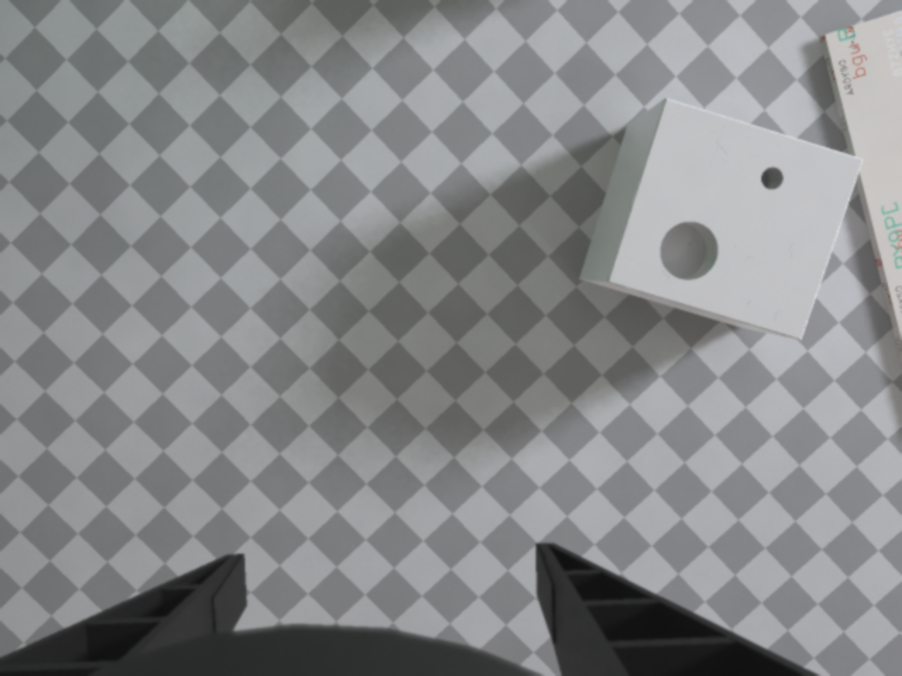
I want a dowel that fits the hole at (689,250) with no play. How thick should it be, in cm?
1.8
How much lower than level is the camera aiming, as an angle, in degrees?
84
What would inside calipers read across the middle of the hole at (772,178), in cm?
0.7
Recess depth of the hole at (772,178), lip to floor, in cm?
1.0
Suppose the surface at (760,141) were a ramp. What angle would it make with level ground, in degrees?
0
